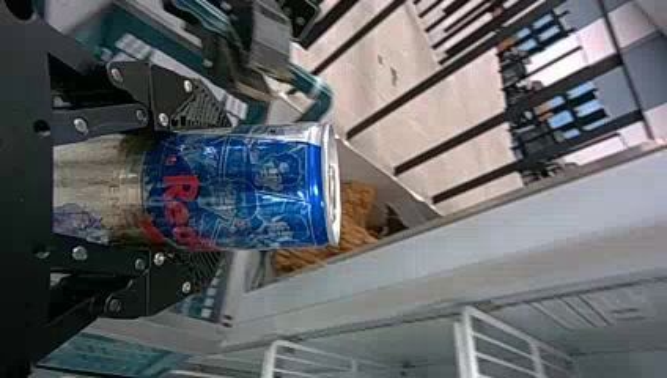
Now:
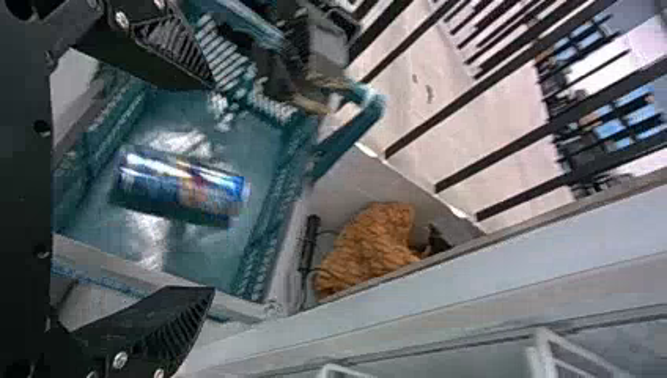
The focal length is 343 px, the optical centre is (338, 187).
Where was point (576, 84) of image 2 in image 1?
[534, 75]
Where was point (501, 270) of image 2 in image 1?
[433, 254]
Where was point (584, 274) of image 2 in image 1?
[502, 259]
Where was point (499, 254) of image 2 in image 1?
[433, 239]
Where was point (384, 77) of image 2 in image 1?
[349, 58]
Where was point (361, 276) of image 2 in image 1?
[318, 255]
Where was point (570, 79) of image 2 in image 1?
[528, 70]
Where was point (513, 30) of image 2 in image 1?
[479, 18]
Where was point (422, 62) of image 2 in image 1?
[388, 43]
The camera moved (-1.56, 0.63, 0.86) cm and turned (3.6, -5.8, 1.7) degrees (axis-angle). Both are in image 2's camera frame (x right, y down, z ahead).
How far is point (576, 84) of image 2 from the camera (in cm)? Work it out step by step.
Same point in image 1: (534, 75)
Lens distortion: small
Without the rotation = (534, 75) rotated by (-3.6, 5.8, -1.7) degrees = (575, 85)
Disparity in x = 575 - 576 = -1 px, too small to triangulate
Depth ≈ 403.1 cm
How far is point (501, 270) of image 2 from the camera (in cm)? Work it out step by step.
Same point in image 1: (433, 254)
Lens distortion: small
Without the rotation = (433, 254) rotated by (-3.6, 5.8, -1.7) degrees = (476, 276)
Disparity in x = 476 - 501 = -25 px
Pixels from centre = 476 - 338 = 138 px
Depth = (focal length × move right - pixels from centre × move ahead) / disparity = (343 × (-1.56) - 138 × 0.86) / (-25) = (-535.08 - 118.68) / (-25) = -653.76 / (-25) = 26.2 cm
